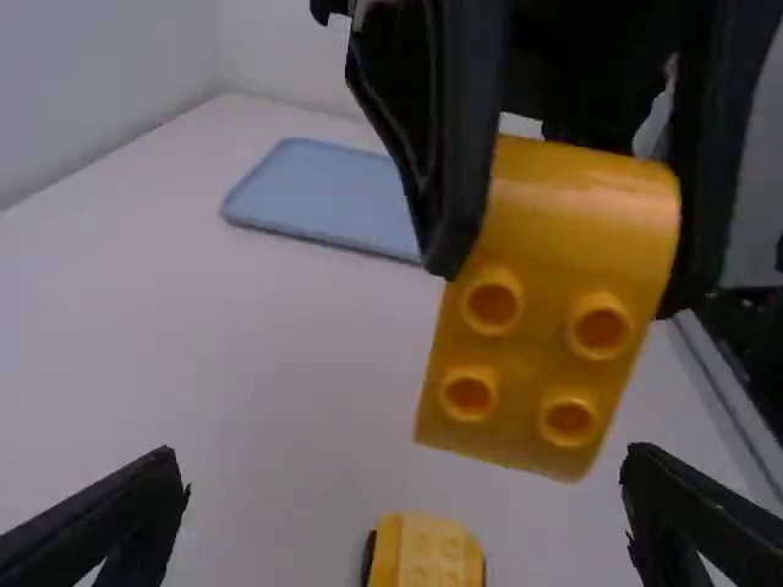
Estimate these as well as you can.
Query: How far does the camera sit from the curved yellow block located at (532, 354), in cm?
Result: 7.1 centimeters.
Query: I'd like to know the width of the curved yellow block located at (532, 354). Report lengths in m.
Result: 0.029 meters.
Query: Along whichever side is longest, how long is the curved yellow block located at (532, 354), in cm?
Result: 5.3 centimeters.
